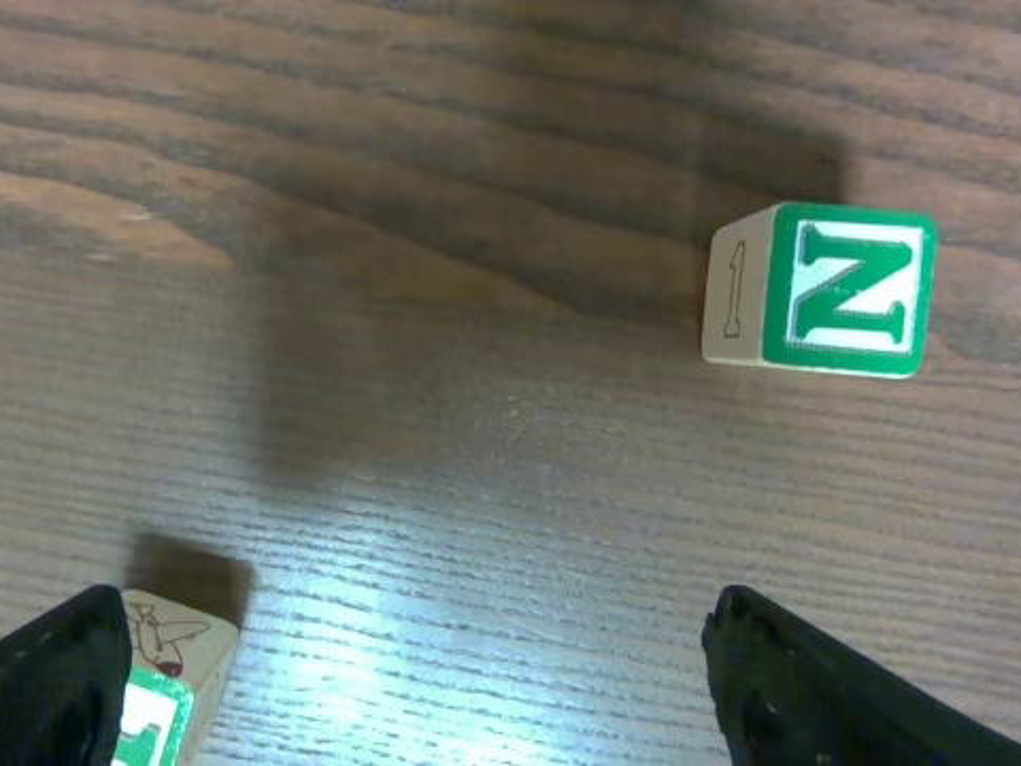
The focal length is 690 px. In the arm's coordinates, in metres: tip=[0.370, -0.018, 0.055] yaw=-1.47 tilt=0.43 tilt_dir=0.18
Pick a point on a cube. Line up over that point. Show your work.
Cube: pixel (819, 267)
Where the gripper would land: (417, 524)
Error right in the picture ≈ 0.072 m
Error up in the picture ≈ 0.055 m
Picture right, in the arm's axes = (cos(yaw), sin(yaw)) = (cos(-1.47), sin(-1.47)) = (0.101, -0.995)
Picture up, in the arm's axes = (-sin(yaw), cos(yaw)) = (0.995, 0.101)
Move = error right × picture right + error up × picture up = 0.072 × (0.101, -0.995) + 0.055 × (0.995, 0.101) = (0.062, -0.066) m
Goal = tip + move = (0.370, -0.018) + (0.062, -0.066) = (0.432, -0.084) m
Length of the move = √(0.062² + (-0.066)²) = 0.091 m
Lined up before the move (within 0.02 m)? 0.091 ≥ 0.02, so no
